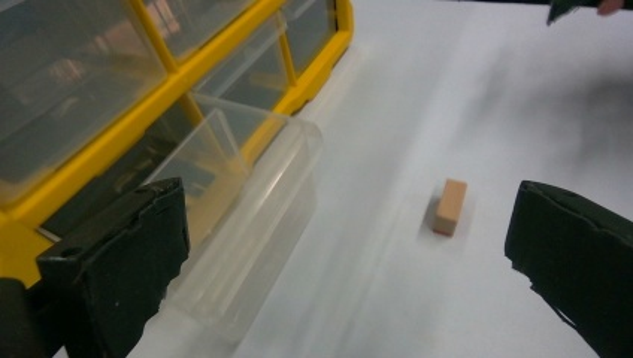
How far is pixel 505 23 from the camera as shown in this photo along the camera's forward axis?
0.406m

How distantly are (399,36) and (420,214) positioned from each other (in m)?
0.272

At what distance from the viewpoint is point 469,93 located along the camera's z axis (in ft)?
1.105

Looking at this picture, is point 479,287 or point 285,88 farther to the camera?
point 285,88

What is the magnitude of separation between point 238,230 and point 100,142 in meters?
0.097

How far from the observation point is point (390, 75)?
373 millimetres

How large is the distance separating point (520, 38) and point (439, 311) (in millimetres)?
347

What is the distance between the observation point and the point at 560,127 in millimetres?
292

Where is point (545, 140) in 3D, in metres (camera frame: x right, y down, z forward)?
(0.203, -0.034, 0.285)

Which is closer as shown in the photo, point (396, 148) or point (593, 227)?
point (593, 227)

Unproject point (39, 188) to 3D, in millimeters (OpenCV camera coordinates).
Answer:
(-138, 5, 160)

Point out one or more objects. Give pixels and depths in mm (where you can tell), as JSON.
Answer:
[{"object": "block", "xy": [450, 206], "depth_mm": 230}, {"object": "pulled-out drawer", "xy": [239, 194]}]

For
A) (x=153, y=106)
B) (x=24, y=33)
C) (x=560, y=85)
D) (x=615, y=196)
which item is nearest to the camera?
(x=24, y=33)

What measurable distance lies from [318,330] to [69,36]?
0.705ft

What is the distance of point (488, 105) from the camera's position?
322 millimetres

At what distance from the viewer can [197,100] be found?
225mm

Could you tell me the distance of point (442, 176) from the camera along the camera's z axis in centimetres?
27.7

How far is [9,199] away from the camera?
0.151m
